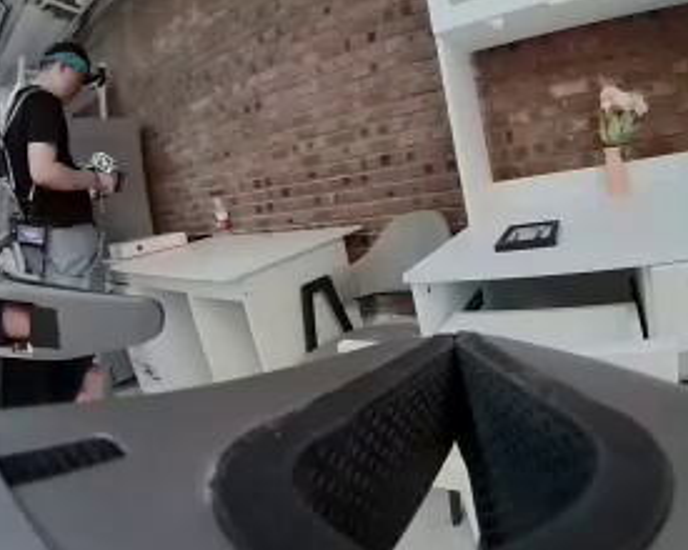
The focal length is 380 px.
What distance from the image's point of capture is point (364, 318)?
1610 mm

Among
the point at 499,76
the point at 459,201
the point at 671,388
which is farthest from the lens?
the point at 459,201

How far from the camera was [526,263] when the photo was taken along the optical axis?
55.3 centimetres

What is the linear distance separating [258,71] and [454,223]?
1.146 metres

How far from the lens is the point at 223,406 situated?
0.280 ft

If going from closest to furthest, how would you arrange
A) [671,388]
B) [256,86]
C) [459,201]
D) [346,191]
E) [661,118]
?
1. [671,388]
2. [661,118]
3. [459,201]
4. [346,191]
5. [256,86]

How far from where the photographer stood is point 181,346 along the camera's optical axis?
1650mm

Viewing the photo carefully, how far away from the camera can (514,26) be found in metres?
0.757

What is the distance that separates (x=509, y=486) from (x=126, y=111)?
3.115 m

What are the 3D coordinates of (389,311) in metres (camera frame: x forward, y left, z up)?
(1.584, -0.178, -0.149)

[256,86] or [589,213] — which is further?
[256,86]

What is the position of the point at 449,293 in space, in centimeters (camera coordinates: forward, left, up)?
(78.5, -21.4, -4.5)

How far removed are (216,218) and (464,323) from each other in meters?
1.656

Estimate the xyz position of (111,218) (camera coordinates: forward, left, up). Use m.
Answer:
(2.293, 1.435, 0.263)

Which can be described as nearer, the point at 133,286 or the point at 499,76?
the point at 499,76

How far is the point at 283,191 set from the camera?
1716 millimetres

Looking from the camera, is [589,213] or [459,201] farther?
[459,201]

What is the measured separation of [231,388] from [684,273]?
56.9 centimetres

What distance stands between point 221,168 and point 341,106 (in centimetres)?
83.8

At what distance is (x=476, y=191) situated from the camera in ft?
3.123

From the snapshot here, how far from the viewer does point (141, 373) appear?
6.540ft

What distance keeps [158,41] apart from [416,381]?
8.927ft

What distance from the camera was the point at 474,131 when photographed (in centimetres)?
97.4
